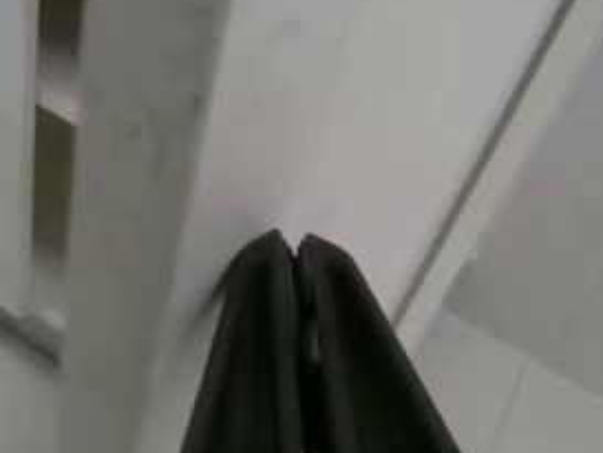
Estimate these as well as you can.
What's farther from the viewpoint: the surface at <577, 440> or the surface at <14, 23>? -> the surface at <577, 440>
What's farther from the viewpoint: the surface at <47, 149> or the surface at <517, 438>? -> the surface at <517, 438>
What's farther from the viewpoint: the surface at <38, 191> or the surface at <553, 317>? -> the surface at <553, 317>
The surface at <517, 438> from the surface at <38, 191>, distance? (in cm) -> 71.3 centimetres
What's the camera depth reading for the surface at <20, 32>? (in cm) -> 65.2 centimetres
